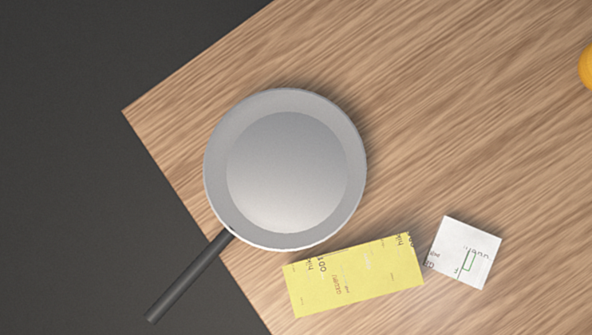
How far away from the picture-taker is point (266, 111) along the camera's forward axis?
0.925 metres

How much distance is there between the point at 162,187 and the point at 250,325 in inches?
19.93

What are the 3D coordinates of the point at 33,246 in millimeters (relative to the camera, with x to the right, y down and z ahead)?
(-833, 250, 1915)

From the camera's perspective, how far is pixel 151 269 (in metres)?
1.869

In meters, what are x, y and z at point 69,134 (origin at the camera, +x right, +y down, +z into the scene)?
(-0.735, -0.107, 1.951)

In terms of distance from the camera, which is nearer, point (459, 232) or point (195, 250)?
point (459, 232)

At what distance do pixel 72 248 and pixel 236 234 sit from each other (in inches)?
47.77

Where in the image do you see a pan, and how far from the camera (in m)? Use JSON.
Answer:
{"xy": [277, 178], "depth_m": 0.918}

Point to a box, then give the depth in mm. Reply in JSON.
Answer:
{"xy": [462, 252], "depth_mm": 855}

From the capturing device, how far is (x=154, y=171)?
1.908 m

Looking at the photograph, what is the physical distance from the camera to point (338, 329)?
2.903ft

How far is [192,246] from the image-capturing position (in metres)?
1.866

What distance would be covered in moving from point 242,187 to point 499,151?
1.266 feet

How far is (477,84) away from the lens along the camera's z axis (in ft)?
2.990

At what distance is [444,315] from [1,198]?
1.589m

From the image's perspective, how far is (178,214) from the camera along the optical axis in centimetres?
188.3

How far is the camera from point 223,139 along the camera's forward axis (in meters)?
0.912

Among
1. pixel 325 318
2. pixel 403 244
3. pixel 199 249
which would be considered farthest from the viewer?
pixel 199 249

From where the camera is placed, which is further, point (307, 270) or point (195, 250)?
point (195, 250)
